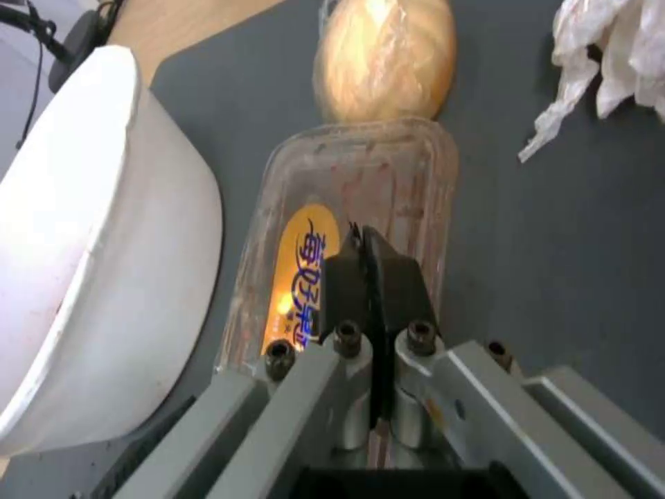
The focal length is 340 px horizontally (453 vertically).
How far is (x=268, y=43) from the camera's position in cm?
31.7

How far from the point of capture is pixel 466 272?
16.0 centimetres

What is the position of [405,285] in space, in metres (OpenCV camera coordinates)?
(0.022, 0.009, 0.105)

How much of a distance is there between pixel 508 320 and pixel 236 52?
31.8 cm

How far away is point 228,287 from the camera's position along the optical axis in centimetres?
24.4

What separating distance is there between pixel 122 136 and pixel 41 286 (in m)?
0.208

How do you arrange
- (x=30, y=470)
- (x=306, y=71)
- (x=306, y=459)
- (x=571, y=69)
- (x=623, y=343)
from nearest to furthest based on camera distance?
1. (x=306, y=459)
2. (x=623, y=343)
3. (x=571, y=69)
4. (x=306, y=71)
5. (x=30, y=470)

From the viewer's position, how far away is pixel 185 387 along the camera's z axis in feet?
0.772

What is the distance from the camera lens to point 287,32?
0.305 m

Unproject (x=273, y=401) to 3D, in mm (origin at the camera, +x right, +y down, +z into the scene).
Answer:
(-12, 24, 69)

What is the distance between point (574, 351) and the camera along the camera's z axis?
0.427ft

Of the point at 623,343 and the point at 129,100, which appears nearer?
the point at 623,343

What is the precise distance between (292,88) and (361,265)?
193 millimetres

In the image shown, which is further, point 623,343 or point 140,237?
point 140,237

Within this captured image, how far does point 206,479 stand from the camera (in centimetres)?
6.1

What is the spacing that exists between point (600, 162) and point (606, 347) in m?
0.060

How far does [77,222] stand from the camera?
1.062ft

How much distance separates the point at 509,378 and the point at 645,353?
0.294 feet

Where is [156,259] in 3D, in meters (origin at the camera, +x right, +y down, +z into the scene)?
(-0.105, 0.005, 0.198)

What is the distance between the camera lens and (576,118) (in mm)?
154

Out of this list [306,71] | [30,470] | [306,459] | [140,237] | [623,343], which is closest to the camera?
[306,459]

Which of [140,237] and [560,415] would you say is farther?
[140,237]

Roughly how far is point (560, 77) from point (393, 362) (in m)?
0.139
